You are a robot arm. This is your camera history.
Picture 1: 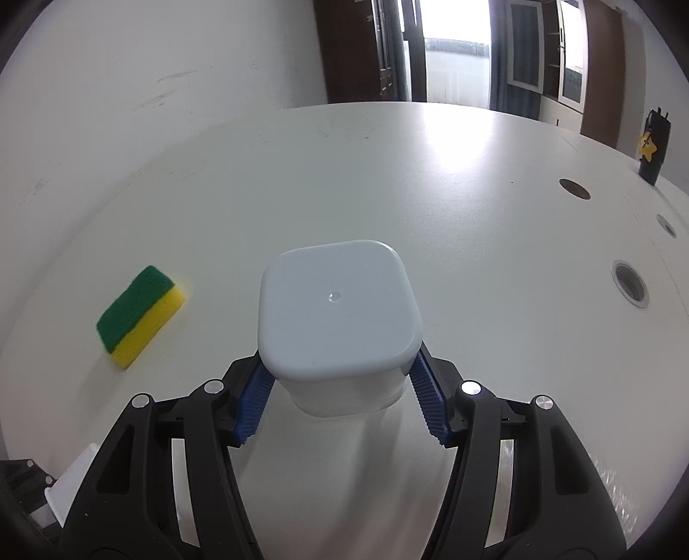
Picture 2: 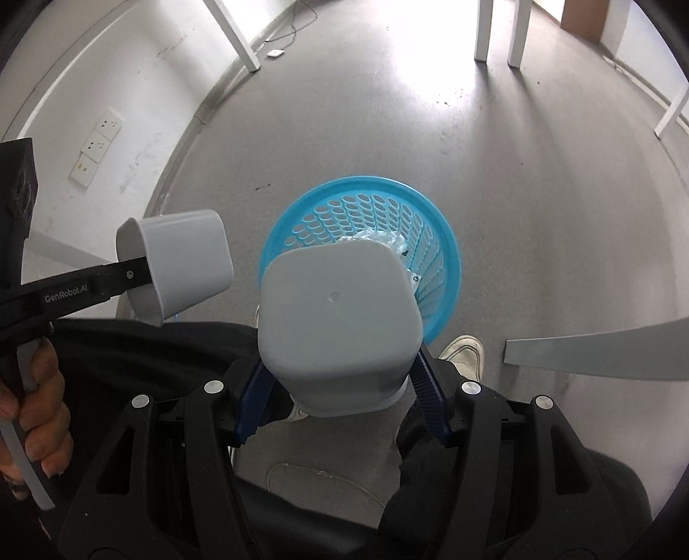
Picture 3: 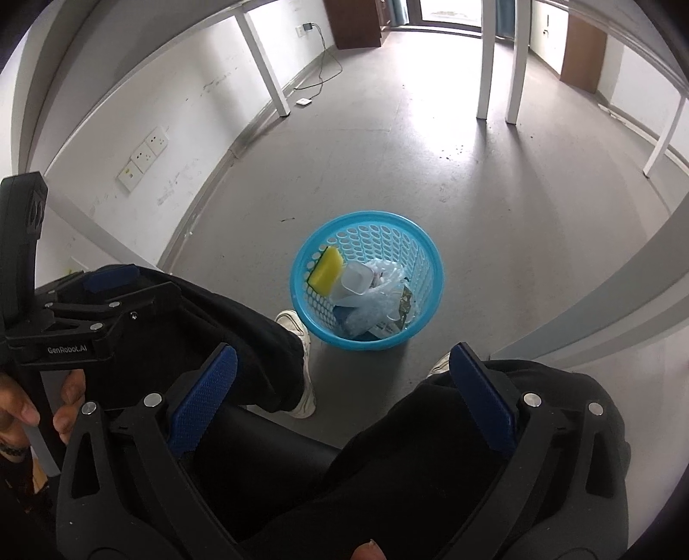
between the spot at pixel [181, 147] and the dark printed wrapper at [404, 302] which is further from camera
spot at pixel [181, 147]
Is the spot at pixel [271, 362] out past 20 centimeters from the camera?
yes
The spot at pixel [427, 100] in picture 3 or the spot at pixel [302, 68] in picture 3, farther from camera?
spot at pixel [302, 68] in picture 3
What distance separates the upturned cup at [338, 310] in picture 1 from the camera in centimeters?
8.5
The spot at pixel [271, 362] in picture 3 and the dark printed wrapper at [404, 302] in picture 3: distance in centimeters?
26.9
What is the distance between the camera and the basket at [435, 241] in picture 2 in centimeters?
35.1
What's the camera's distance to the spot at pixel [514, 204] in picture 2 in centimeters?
54.4
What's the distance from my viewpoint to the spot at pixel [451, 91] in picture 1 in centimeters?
234.7
